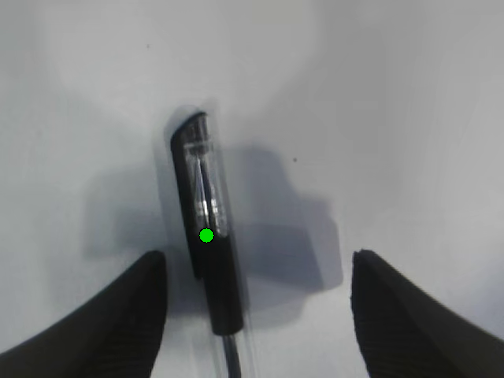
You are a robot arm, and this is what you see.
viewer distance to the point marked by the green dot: 4.5 in
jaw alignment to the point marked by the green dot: left by 0.6 in, up by 0.6 in
